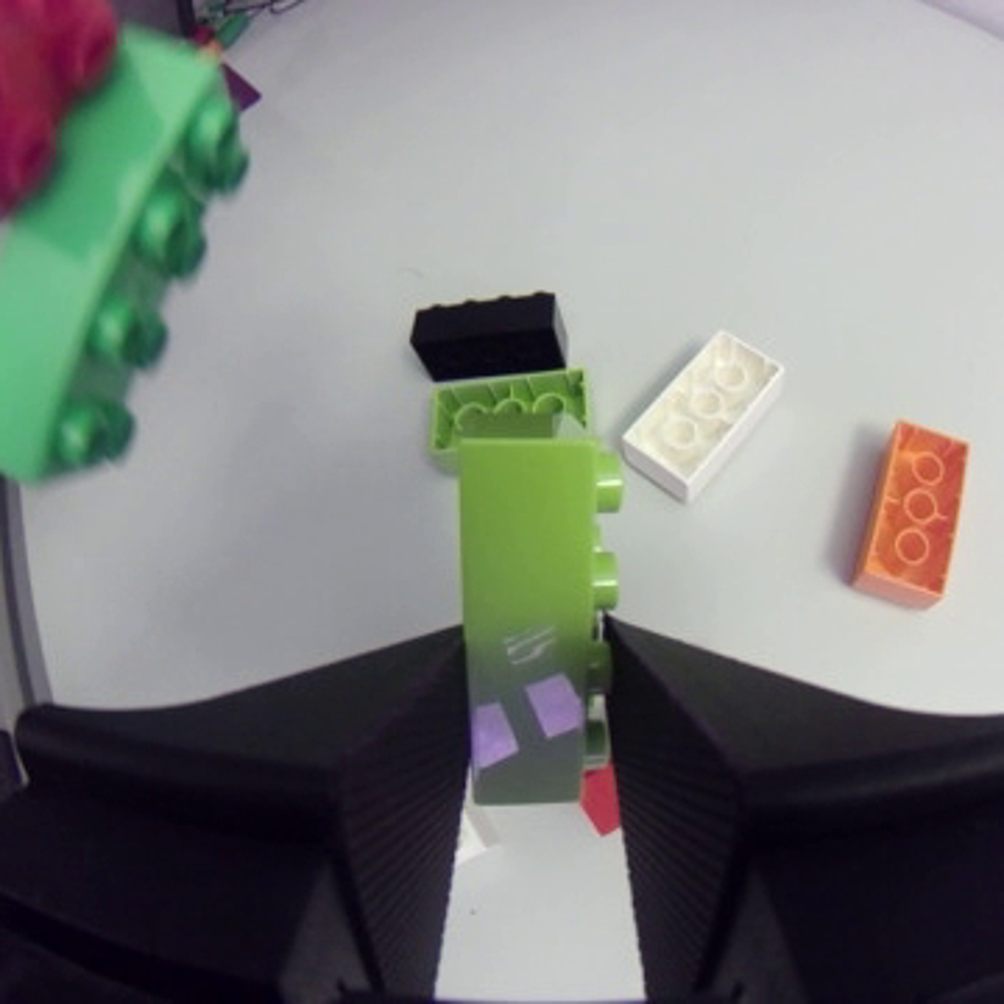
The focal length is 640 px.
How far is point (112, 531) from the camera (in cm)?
29.9
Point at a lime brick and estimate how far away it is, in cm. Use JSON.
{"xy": [528, 545], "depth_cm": 10.5}
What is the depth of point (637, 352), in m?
0.274
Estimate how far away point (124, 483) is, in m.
0.312
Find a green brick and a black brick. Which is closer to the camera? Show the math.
Green brick: pixel (101, 266), depth ≈ 6.1 cm
Black brick: pixel (495, 333), depth ≈ 25.7 cm
Compare the depths: 6.1 < 25.7
Closer: green brick
